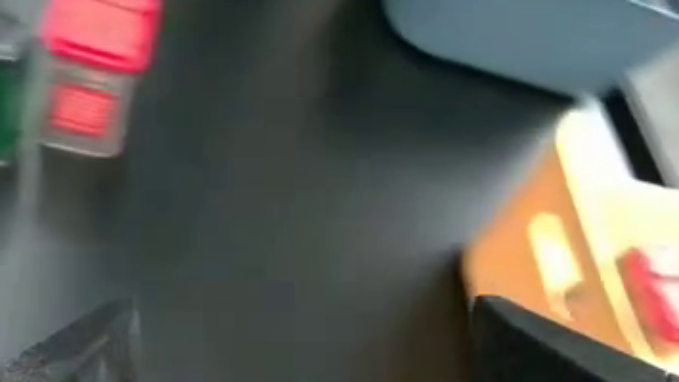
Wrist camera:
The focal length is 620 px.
The distance from the camera to the spot at <194, 381> is 30.5 centimeters.
The distance from the camera to the spot at <60, 340> is 8.1 centimeters.
The distance from the camera to the spot at <73, 281> is 30.3 centimeters.
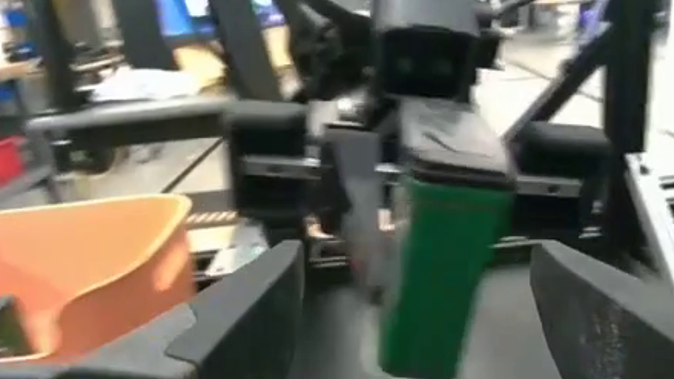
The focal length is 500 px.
The distance from the camera to the spot at <264, 45> is 50.7 centimeters.
The distance from the camera to the spot at <37, 191> is 327.7 centimeters.
The distance from the camera to the spot at <628, 135> is 47.5 centimeters.
